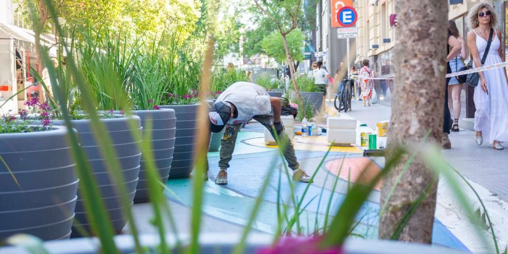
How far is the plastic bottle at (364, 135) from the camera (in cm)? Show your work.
Endpoints: (363, 123), (366, 146)
Physical size ≈ 36.7 cm
Size in pixels = √((366 − 363)² + (146 − 123)²) = 23 px
Focal length ≈ 600 px
Distance from the camera = focal length × physical size ÷ size in pixels = 600 × 36.7 ÷ 23 = 957.4 cm
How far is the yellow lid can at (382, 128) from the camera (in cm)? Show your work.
Endpoints: (382, 121), (382, 136)
Physical size ≈ 23.8 cm
Size in pixels = 136 − 121 = 15 px
Distance from the camera = focal length × physical size ÷ size in pixels = 600 × 23.8 ÷ 15 = 952.0 cm
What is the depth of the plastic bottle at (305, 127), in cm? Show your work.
Endpoints: (304, 117), (305, 135)
Physical size ≈ 34.6 cm
Size in pixels = √((305 − 304)² + (135 − 117)²) = 18 px
Distance from the camera = focal length × physical size ÷ size in pixels = 600 × 34.6 ÷ 18 = 1153.3 cm
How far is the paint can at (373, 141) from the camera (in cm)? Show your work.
Endpoints: (372, 133), (372, 149)
Physical size ≈ 22.2 cm
Size in pixels = 149 − 133 = 16 px
Distance from the camera = focal length × physical size ÷ size in pixels = 600 × 22.2 ÷ 16 = 832.5 cm
